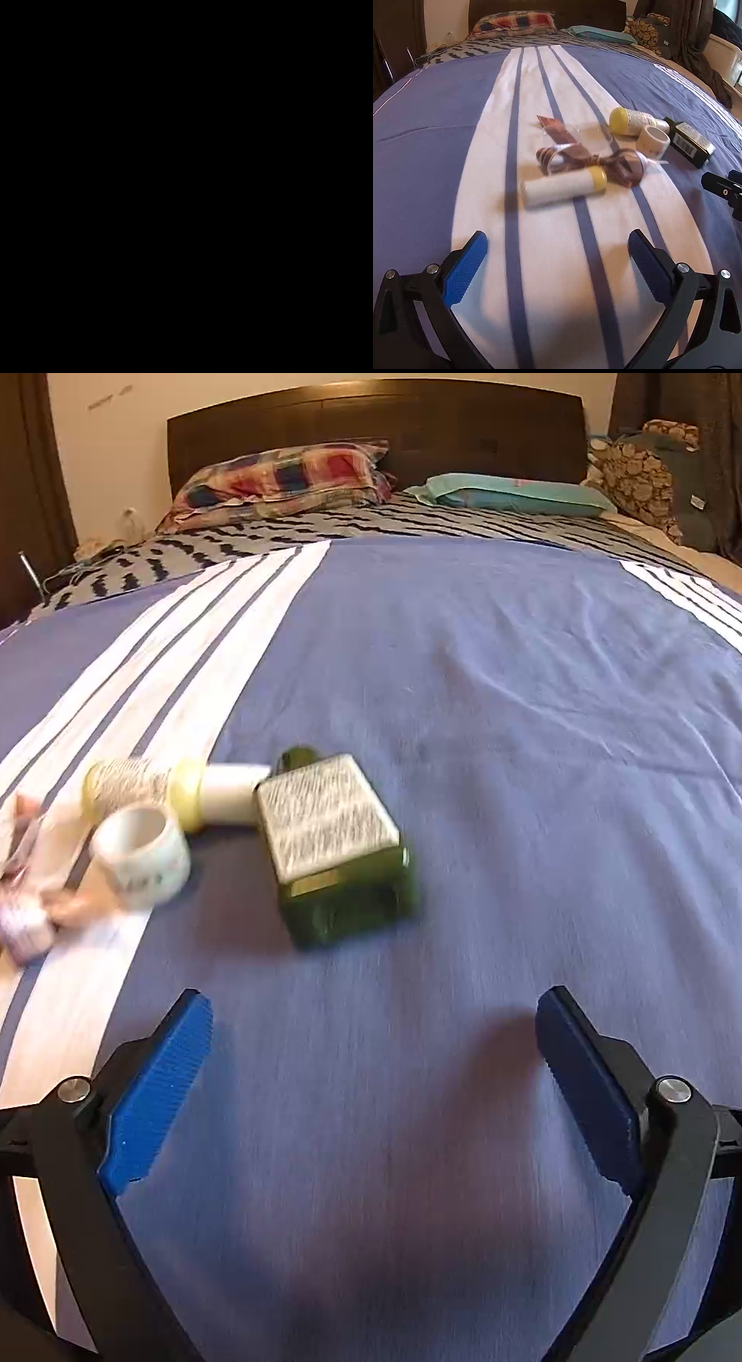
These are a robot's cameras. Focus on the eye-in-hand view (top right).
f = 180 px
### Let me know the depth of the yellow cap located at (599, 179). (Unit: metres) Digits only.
0.132

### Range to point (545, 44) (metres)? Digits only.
0.612

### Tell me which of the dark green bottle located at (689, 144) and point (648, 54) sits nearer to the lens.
dark green bottle located at (689, 144)

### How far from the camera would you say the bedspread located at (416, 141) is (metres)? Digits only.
0.175

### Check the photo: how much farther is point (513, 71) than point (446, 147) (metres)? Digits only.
0.161

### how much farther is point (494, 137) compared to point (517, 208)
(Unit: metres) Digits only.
0.050

